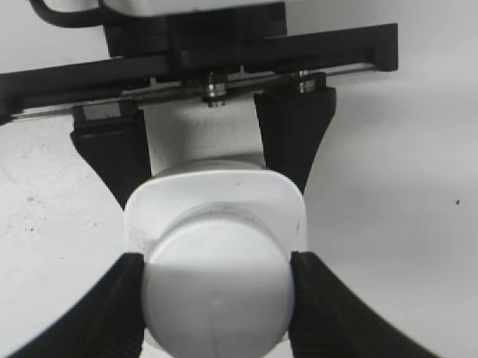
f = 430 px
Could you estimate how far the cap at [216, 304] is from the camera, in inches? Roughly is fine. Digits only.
4
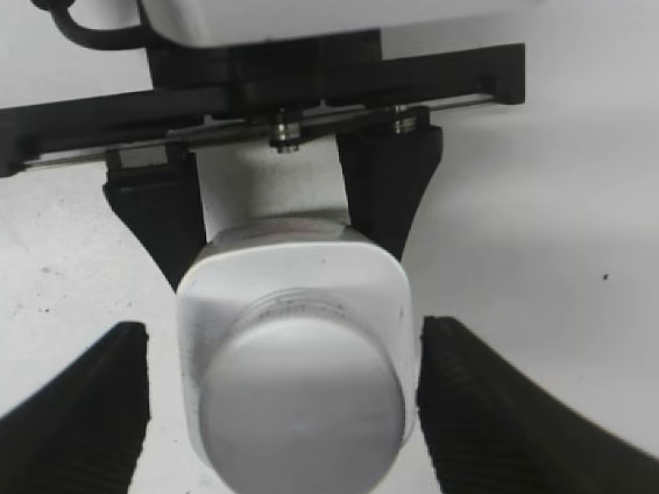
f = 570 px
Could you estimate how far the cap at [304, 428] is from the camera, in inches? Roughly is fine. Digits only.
4
